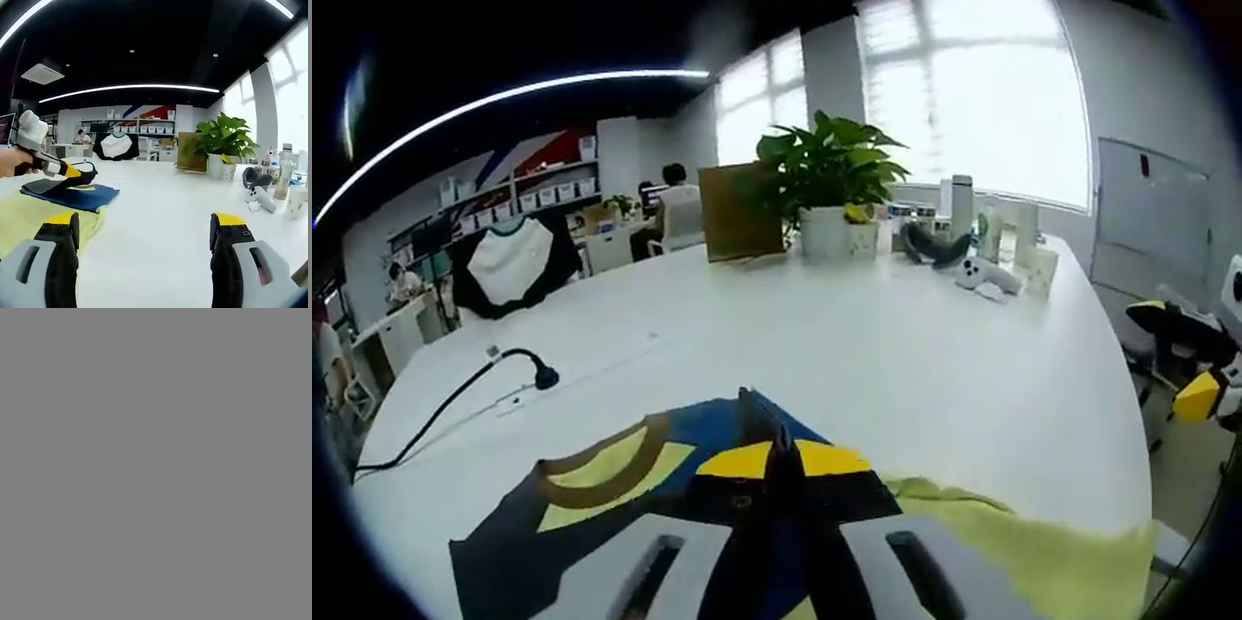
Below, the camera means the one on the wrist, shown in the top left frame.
more remote of pixel [45, 196] and pixel [224, 129] = pixel [224, 129]
pixel [208, 124] depth (from camera) (cm) = 73
estimated depth of pixel [86, 111] (cm) = 509
true distance pixel [31, 138] to pixel [52, 230] (cm) = 22
pixel [31, 138] vs pixel [52, 230] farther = pixel [31, 138]
pixel [246, 189] distance to camera (cm) = 47
